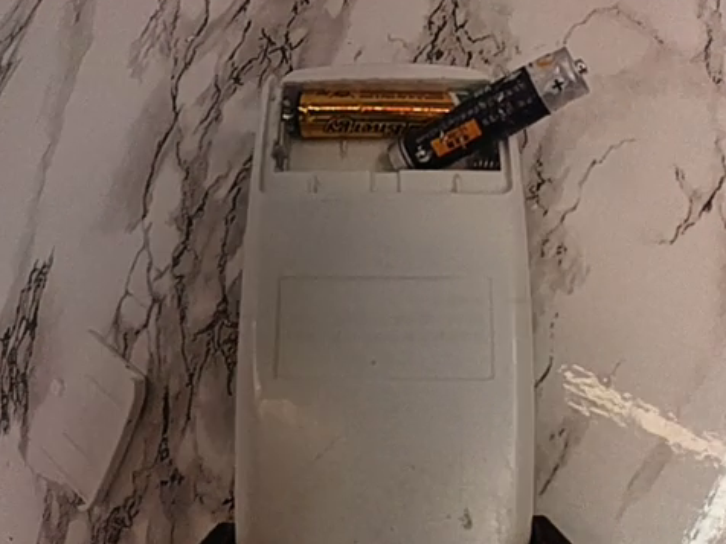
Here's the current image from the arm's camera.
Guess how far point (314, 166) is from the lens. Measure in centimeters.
It's 10.5 centimeters away.
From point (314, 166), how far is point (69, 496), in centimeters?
Estimated: 13.6 centimeters.
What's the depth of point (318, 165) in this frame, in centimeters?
10.5 centimeters from the camera.
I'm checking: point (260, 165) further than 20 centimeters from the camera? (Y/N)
N
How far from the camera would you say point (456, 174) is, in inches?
Roughly 3.8 inches.
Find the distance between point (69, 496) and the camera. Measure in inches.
Depth: 5.6 inches.
